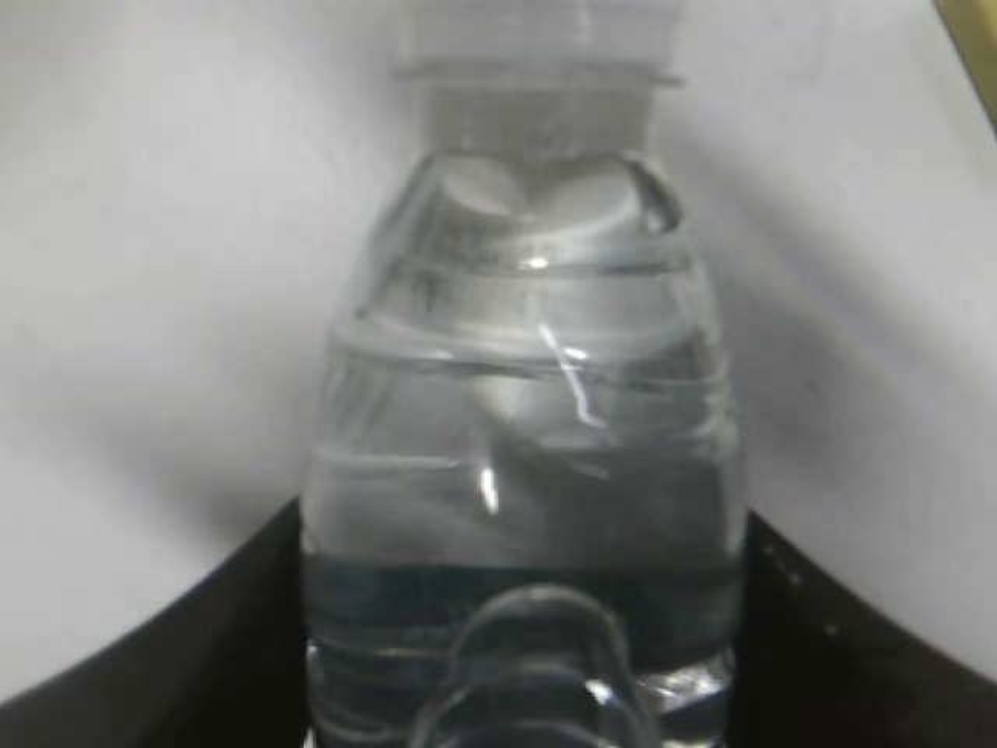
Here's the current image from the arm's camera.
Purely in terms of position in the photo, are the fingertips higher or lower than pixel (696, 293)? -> lower
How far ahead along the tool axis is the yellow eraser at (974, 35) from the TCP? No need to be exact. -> 2cm
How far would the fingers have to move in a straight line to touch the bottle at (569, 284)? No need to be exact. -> 5cm
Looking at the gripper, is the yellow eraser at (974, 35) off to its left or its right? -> right
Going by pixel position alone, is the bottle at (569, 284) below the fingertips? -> no
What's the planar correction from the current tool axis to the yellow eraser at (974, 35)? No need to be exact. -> 6cm to the right, 8cm up
